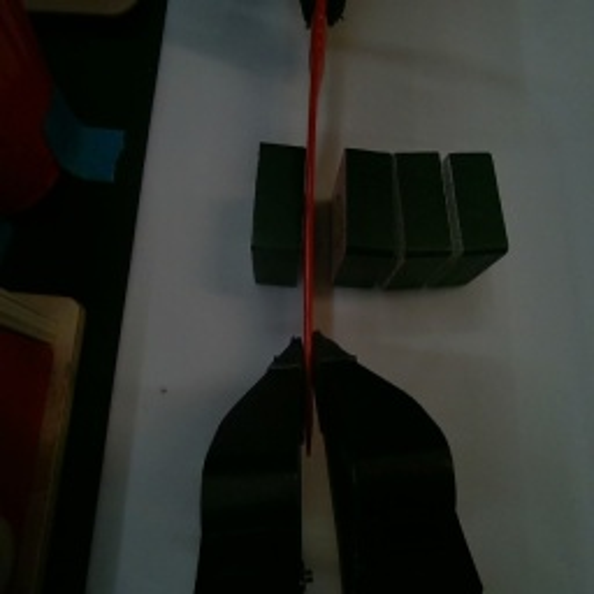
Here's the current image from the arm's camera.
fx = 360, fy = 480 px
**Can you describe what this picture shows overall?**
A black gripper holds a long, thin red object over a white surface in dim light. Dark green blocks stand in a row beneath it, with a gap where the red object passes. Along the left side are a dark area, some red items and a piece of something blue.

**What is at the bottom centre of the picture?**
Black gripper fingers

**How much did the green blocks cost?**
I can't tell their price from the photo.

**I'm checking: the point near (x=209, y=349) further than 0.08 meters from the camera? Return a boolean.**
True

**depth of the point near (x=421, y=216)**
0.142 meters.

